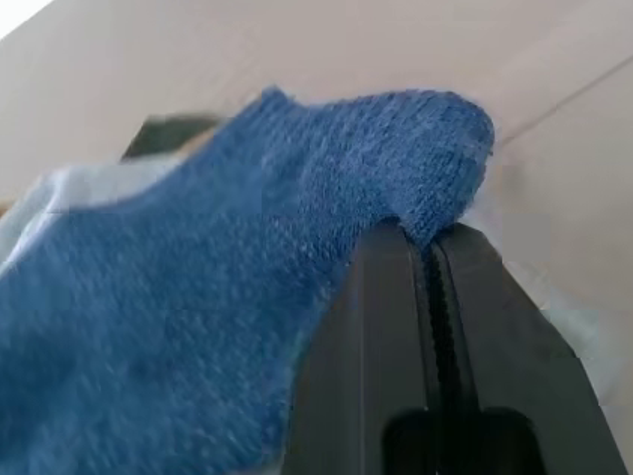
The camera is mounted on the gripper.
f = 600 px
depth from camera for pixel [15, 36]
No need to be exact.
Depth: 19 in.
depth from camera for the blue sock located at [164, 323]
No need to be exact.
Depth: 5 in.
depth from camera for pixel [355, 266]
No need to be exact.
Depth: 3 in.
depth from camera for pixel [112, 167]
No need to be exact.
Depth: 7 in.
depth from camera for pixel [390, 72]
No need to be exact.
Depth: 7 in.
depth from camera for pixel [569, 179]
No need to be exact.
Depth: 5 in.
